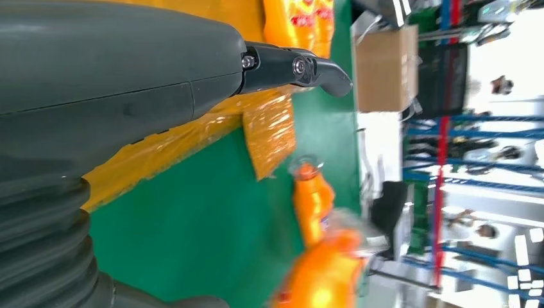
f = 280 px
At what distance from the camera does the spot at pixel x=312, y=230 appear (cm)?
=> 47.1 cm.
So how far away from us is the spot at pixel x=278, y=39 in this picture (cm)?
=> 36.1 cm.
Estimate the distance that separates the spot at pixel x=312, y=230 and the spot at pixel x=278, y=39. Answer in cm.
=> 30.4 cm.
